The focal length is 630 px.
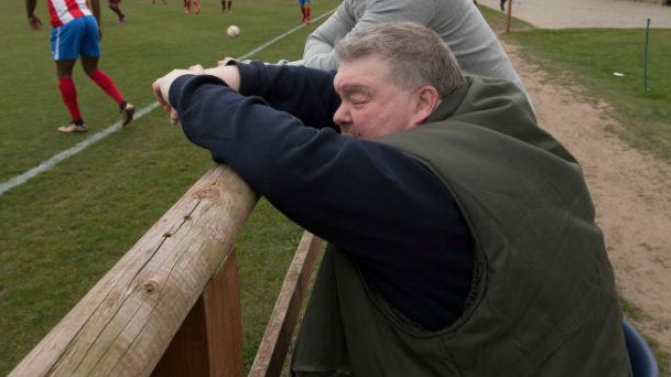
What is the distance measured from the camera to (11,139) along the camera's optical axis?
662 centimetres

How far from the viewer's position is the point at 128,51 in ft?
44.8

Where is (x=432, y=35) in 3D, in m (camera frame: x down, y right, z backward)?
(-0.40, 0.25, -1.64)

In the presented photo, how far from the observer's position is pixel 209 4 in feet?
100

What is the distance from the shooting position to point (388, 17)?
2.27 m

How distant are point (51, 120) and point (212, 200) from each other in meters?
7.02

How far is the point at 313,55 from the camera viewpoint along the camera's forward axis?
8.42 ft

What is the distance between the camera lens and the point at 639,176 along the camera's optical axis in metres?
6.24

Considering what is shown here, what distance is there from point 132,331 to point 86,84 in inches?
382

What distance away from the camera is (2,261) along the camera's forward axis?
386 centimetres

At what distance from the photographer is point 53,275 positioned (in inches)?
147

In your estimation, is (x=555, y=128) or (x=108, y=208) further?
(x=555, y=128)

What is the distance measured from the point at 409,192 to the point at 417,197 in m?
0.02

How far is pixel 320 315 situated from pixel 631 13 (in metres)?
28.3

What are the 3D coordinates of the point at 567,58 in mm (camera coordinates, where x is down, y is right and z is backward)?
(-2777, 4931, -13698)

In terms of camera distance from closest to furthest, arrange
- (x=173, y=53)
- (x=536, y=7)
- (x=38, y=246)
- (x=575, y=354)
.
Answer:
(x=575, y=354)
(x=38, y=246)
(x=173, y=53)
(x=536, y=7)

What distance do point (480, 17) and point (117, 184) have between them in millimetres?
3749

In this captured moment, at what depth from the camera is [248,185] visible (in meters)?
1.41

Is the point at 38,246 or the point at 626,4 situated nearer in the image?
the point at 38,246

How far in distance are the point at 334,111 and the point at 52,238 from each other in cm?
290

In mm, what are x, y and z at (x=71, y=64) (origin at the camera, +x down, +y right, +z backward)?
(-1380, -2951, -6757)

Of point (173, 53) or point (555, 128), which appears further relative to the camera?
point (173, 53)

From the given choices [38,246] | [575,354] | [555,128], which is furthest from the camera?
[555,128]
